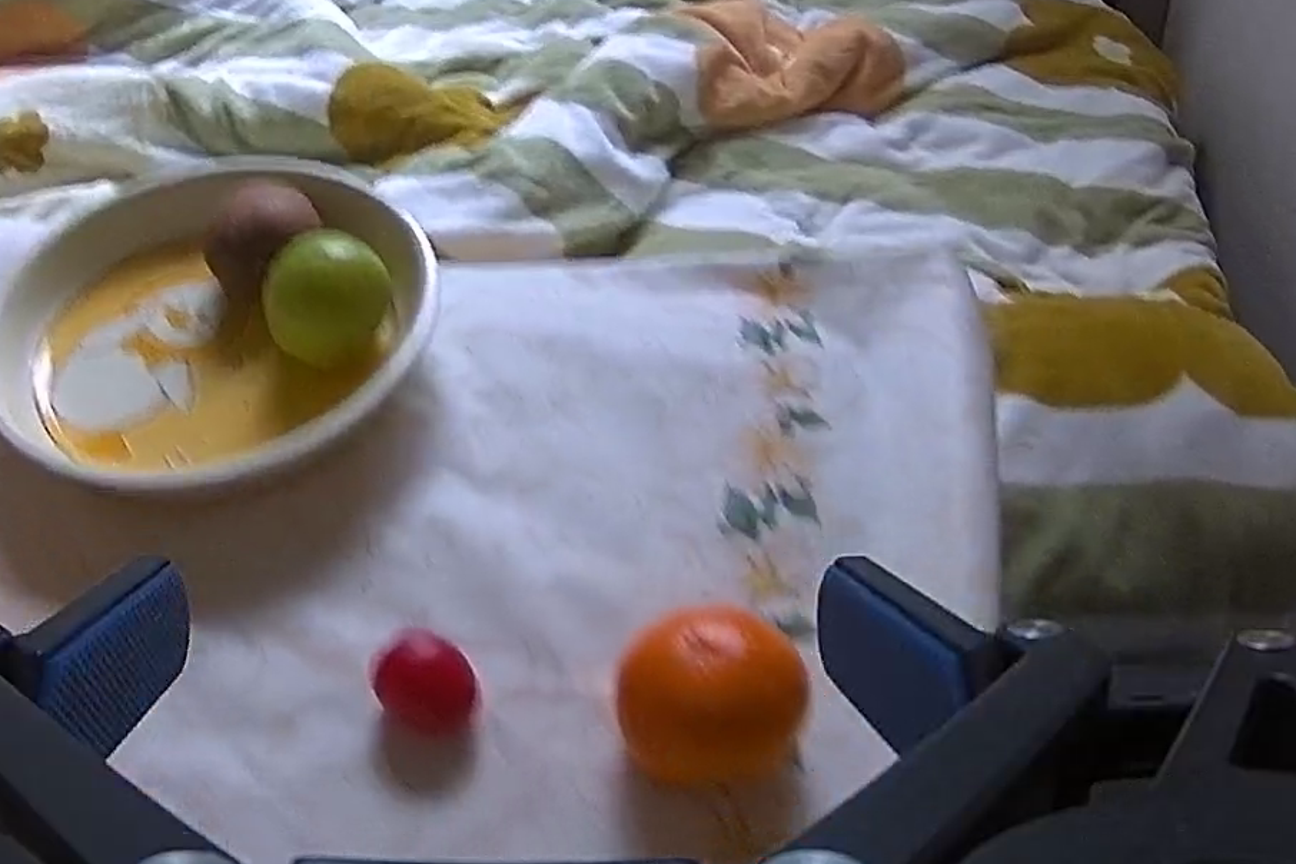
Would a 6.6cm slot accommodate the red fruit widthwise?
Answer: Yes.
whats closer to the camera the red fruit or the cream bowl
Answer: The red fruit.
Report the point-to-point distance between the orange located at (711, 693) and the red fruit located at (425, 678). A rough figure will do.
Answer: 9cm.
